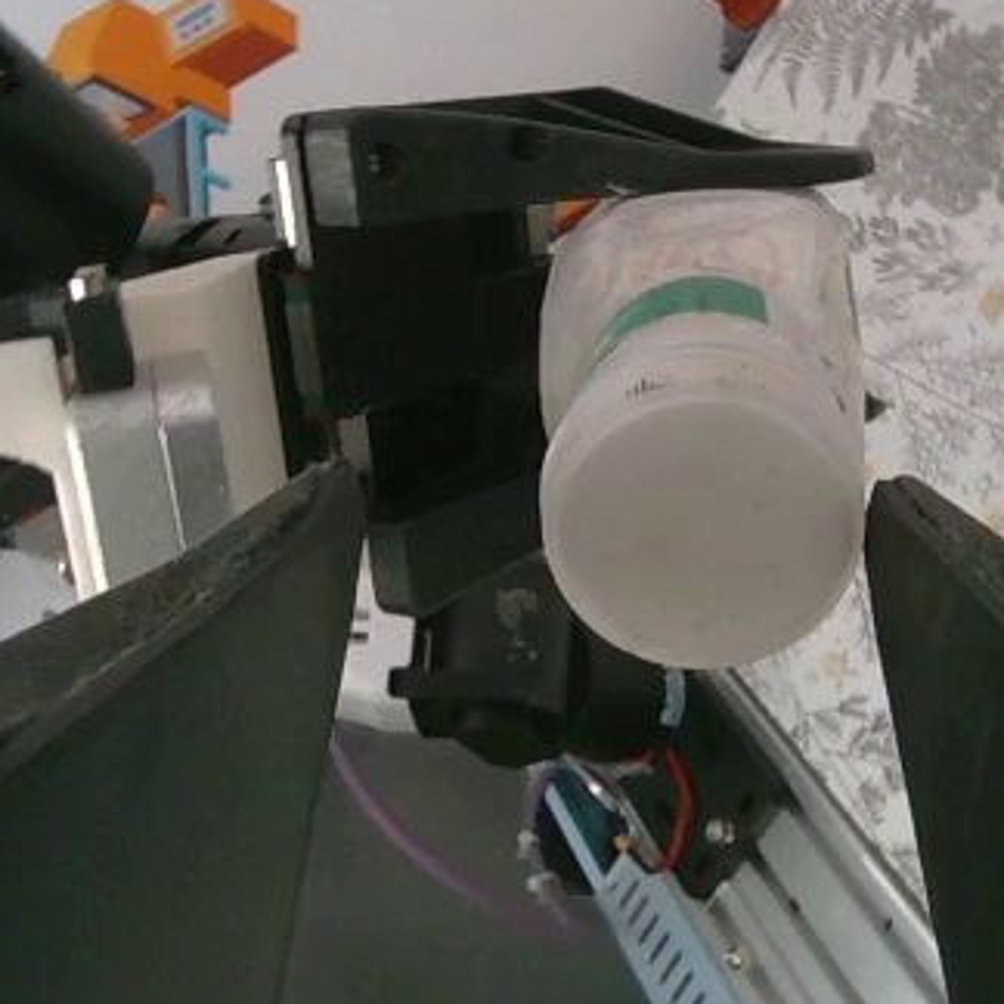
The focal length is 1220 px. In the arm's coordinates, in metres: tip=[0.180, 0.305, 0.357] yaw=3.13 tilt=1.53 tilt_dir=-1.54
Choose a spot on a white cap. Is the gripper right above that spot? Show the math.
White cap: at (701, 478)
Going straight down, the gripper lands at: (608, 492)
Gap right in the image ≈ 0.012 m
Gap up in the image ≈ -0.002 m
Image right, in the arm's axes = (cos(yaw), sin(yaw)) = (cos(3.13), sin(3.13)) = (-1.000, 0.012)
Image up, in the arm's axes = (-sin(yaw), cos(yaw)) = (-0.012, -1.000)
Move = gap right × image right + gap up × image up = 0.012 × (-1.000, 0.012) + (-0.002) × (-0.012, -1.000) = (-0.012, 0.002) m
Target = tip + move = (0.180, 0.305) + (-0.012, 0.002) = (0.168, 0.307) m
Distance to move = √((-0.012)² + 0.002²) = 0.012 m
Lined up (within 0.02 m)? 0.012 < 0.02, so yes
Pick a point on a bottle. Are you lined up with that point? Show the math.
Bottle: at (701, 357)
Going straight down, the gripper lands at: (608, 492)
Gap right in the image ≈ 0.016 m
Gap up in the image ≈ 0.012 m
Image right, in the arm's axes = (cos(yaw), sin(yaw)) = (cos(3.13), sin(3.13)) = (-1.000, 0.012)
Image up, in the arm's axes = (-sin(yaw), cos(yaw)) = (-0.012, -1.000)
Move = gap right × image right + gap up × image up = 0.016 × (-1.000, 0.012) + 0.012 × (-0.012, -1.000) = (-0.016, -0.012) m
Target = tip + move = (0.180, 0.305) + (-0.016, -0.012) = (0.164, 0.293) m
Distance to move = √((-0.016)² + (-0.012)²) = 0.02000 m
Lined up (within 0.02 m)? 0.02000 ≥ 0.02, so no
